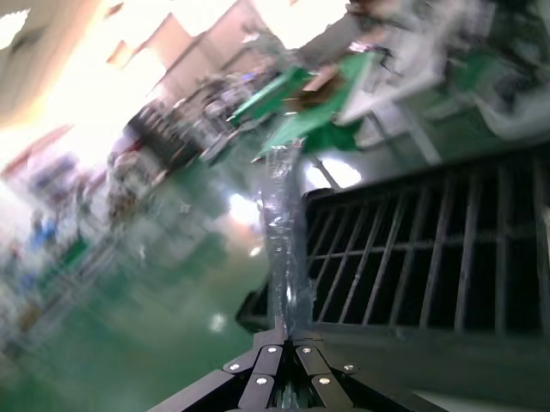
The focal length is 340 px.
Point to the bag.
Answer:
(284, 250)

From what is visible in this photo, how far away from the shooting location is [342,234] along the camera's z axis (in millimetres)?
630

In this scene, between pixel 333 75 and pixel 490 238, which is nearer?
pixel 490 238

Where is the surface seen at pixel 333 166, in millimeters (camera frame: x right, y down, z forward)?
(475, -302, 2662)

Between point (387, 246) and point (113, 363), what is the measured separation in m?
3.25

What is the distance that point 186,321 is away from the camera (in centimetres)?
274.4

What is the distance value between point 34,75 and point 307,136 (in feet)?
20.01

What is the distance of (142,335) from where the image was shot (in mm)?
3053

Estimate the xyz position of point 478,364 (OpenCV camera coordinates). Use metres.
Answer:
(0.212, 0.165, 0.344)

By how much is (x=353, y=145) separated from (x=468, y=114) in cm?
97.5

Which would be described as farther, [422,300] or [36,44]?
[36,44]

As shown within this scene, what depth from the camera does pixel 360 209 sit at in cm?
65.3

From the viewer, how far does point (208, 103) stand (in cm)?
664.9

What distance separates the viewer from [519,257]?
389mm

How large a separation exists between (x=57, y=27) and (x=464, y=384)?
7249 mm

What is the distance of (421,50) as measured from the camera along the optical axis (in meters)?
1.65

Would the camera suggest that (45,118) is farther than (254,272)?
Yes

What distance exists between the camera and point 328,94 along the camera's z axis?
6.676ft
